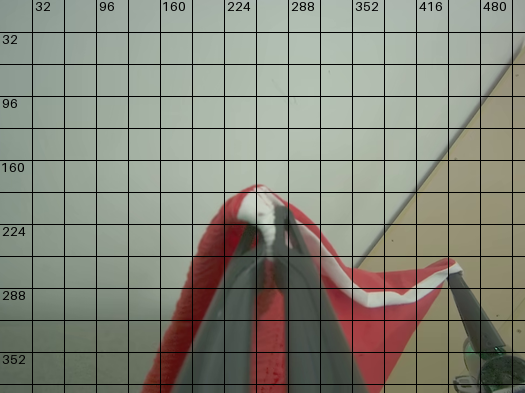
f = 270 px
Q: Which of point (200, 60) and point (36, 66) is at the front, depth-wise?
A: Point (36, 66)
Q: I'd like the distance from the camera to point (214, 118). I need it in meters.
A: 0.527 m
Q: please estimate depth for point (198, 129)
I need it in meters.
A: 0.517 m
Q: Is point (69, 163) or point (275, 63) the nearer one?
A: Point (69, 163)
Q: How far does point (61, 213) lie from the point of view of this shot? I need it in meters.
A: 0.430 m
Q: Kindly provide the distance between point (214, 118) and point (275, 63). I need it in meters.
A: 0.171 m
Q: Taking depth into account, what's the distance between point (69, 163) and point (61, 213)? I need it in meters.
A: 0.087 m
